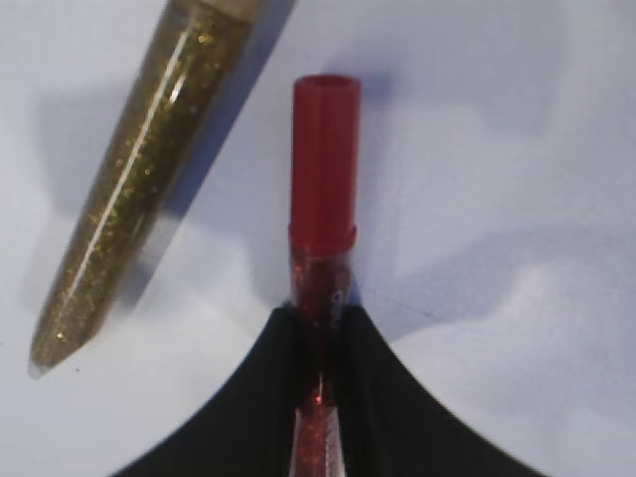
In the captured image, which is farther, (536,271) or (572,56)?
(536,271)

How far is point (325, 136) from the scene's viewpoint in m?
0.087

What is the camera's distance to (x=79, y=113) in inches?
3.95

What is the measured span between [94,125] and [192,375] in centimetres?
7.1

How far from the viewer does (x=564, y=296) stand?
111 millimetres

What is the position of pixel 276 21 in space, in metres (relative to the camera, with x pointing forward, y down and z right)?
(0.089, -0.036, -0.008)

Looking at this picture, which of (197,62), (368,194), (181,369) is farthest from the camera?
(181,369)

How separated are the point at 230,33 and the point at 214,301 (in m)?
0.066

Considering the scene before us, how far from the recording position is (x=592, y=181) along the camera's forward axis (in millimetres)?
97

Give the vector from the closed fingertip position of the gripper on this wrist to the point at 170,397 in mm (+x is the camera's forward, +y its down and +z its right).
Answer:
(17, 25, -41)

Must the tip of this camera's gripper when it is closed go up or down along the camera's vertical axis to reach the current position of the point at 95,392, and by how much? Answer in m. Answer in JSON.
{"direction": "down", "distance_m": 0.024}

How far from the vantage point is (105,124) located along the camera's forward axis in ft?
0.331

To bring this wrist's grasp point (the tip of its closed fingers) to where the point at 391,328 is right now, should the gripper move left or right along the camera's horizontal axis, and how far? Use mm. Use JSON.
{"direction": "right", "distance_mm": 19}

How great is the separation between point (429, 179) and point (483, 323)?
0.040m

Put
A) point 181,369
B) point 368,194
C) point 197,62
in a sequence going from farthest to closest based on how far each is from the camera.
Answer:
1. point 181,369
2. point 368,194
3. point 197,62

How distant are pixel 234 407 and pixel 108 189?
4.9 cm

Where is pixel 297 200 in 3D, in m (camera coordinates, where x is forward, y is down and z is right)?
(0.094, -0.004, -0.004)

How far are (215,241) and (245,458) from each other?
58mm

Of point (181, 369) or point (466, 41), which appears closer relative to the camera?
point (466, 41)

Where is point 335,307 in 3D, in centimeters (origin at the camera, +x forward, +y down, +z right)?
(10.3, 1.9, 0.3)

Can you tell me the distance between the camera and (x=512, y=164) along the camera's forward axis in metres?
0.097

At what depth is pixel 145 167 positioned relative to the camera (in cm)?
9.3

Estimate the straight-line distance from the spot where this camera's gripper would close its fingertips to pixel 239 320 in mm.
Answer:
19

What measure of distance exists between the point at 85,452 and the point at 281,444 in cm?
10.8

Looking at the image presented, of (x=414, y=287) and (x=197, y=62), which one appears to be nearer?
(x=197, y=62)

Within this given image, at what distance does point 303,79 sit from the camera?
9.0cm

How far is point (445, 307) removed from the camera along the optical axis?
0.115 meters
